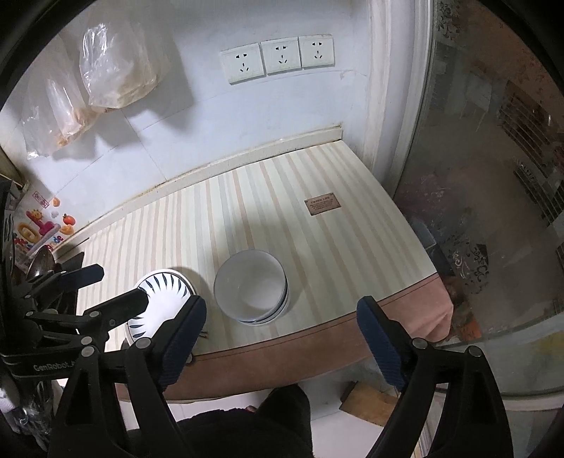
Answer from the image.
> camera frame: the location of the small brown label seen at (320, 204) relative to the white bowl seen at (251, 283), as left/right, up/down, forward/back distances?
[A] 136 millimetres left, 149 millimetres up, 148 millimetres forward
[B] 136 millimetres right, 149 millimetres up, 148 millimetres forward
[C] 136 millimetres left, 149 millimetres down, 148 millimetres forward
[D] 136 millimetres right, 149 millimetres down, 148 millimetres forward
B
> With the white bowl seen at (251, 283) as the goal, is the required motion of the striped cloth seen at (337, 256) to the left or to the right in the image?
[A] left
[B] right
A
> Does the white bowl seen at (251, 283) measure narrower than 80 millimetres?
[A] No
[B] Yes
A
